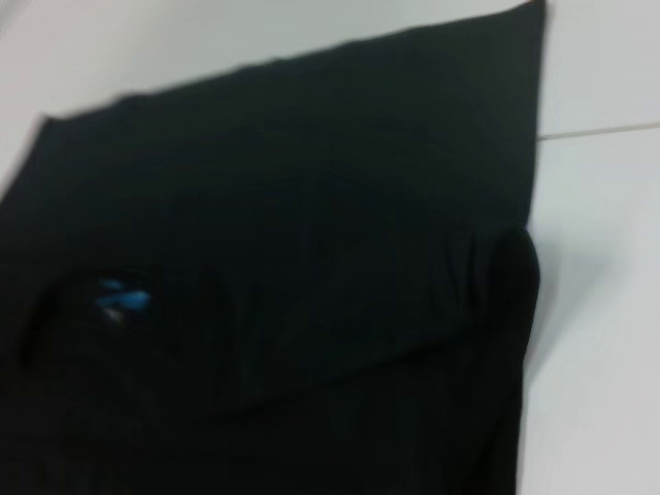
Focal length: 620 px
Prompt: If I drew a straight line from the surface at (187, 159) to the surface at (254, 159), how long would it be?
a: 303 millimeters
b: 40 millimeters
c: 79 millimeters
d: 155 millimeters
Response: c

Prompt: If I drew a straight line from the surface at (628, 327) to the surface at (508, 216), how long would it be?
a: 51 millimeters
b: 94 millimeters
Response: b

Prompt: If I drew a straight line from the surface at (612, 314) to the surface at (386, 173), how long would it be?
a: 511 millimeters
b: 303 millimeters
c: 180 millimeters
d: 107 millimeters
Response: c

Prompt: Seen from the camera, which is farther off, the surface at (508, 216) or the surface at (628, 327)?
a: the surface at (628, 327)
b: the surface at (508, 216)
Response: b

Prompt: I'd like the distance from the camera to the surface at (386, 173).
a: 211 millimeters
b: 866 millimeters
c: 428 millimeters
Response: c

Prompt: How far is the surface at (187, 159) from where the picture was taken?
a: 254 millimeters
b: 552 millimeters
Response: b

